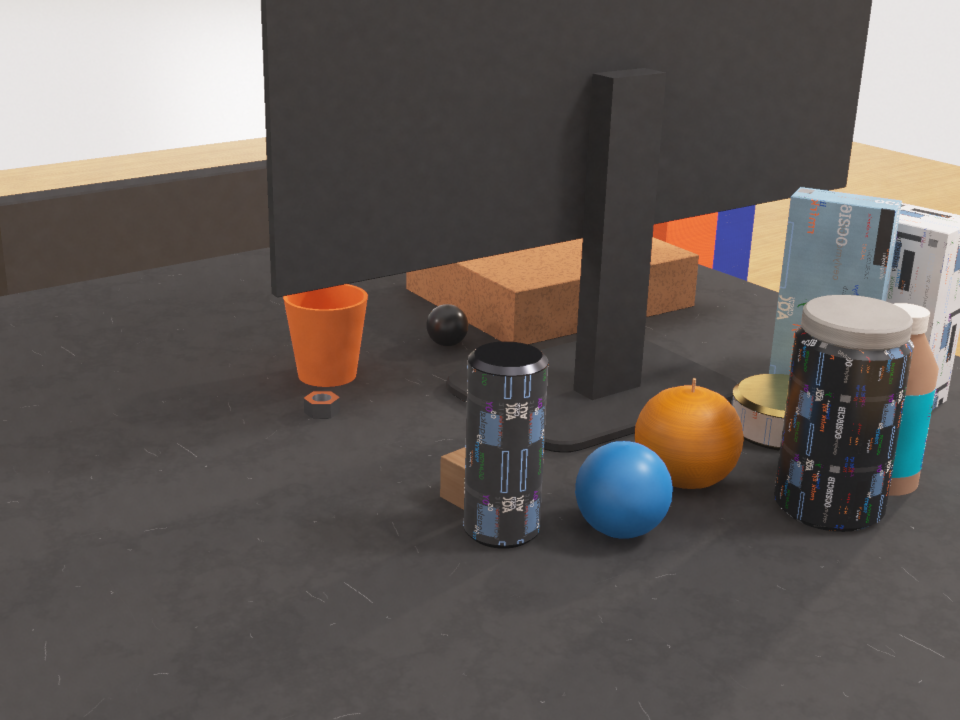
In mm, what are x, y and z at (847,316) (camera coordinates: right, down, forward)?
(249, -30, 857)

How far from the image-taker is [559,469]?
3.187 feet

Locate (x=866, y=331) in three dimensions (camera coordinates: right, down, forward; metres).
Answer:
(0.255, -0.019, 0.835)

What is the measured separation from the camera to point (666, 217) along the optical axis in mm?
1088

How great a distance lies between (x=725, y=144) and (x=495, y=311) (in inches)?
10.57

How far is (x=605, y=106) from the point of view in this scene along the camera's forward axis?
0.98 meters

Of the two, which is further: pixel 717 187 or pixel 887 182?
pixel 887 182

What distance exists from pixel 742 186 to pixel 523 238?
24.7cm

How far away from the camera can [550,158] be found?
99.0 centimetres

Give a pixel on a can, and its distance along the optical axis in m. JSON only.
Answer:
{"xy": [504, 443], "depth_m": 0.826}

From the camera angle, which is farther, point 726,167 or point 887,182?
point 887,182

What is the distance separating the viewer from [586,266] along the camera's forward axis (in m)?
1.04

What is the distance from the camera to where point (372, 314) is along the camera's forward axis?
1.27 metres

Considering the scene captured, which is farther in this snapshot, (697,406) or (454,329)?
(454,329)

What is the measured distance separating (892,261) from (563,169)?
0.944 ft

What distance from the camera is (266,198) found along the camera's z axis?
2.73m

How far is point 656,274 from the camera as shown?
1.28 metres

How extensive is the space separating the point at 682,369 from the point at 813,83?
11.21 inches
